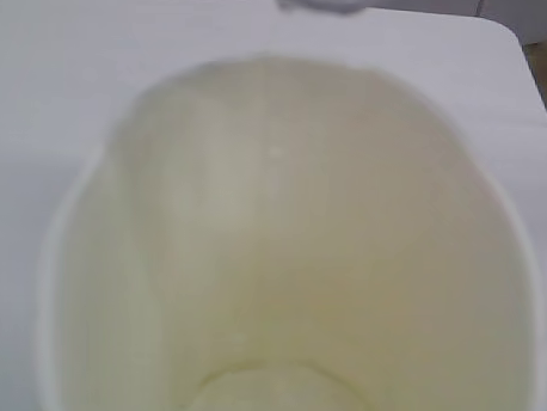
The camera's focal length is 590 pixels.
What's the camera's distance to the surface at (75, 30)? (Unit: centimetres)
~40.9 centimetres.
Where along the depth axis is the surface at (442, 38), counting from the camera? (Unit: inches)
~16.6 inches.
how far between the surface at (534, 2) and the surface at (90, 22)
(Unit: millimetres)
~1397 millimetres.
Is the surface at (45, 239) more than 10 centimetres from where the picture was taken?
Yes.
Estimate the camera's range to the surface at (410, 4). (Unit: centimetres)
~147.1 centimetres.
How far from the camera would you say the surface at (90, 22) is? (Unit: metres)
~0.419 metres.
